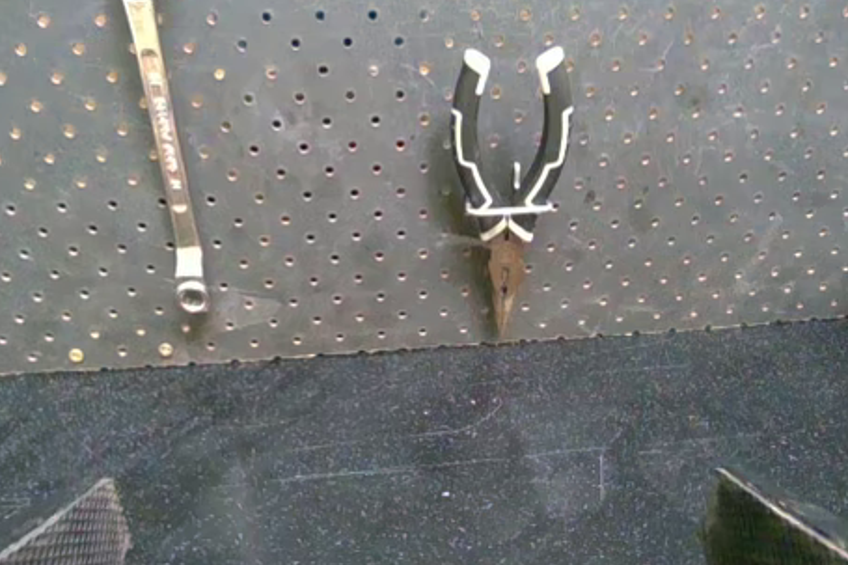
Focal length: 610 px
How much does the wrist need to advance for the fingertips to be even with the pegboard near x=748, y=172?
Approximately 29.4 centimetres.
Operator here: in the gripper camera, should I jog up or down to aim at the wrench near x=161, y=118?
Up.
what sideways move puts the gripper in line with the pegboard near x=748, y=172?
19.0 centimetres right.
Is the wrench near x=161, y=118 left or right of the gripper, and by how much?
13.4 centimetres left.
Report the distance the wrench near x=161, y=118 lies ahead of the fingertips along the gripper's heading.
Approximately 22.7 centimetres.
